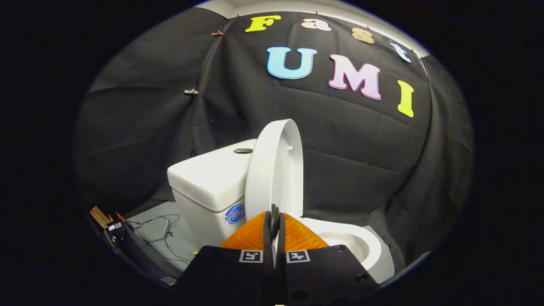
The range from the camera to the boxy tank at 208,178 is 6 inches.
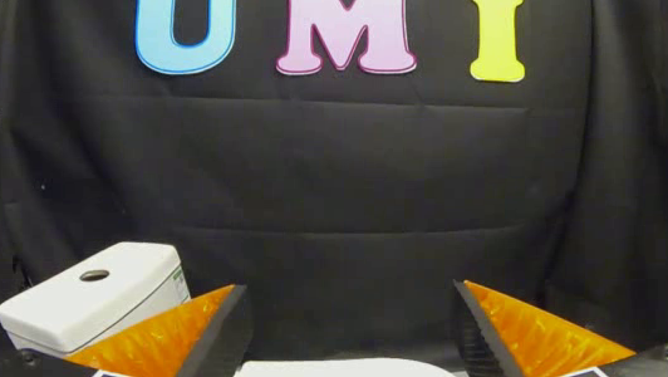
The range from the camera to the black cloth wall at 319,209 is 39 inches.
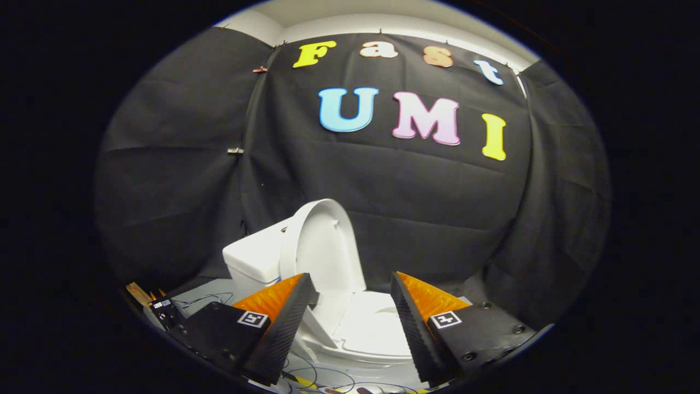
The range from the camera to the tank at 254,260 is 10 inches.
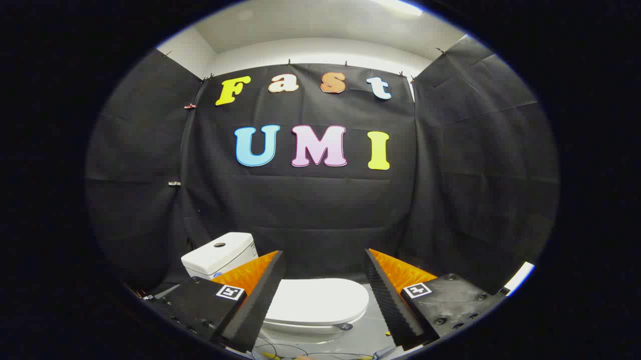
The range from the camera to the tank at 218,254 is 16 inches.
